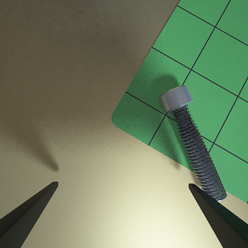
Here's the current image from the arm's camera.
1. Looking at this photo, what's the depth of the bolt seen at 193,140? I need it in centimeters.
13.3 centimeters
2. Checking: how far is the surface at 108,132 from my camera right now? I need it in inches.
6.0 inches
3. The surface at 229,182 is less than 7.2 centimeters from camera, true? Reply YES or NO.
NO
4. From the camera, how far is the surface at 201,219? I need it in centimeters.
14.7 centimeters
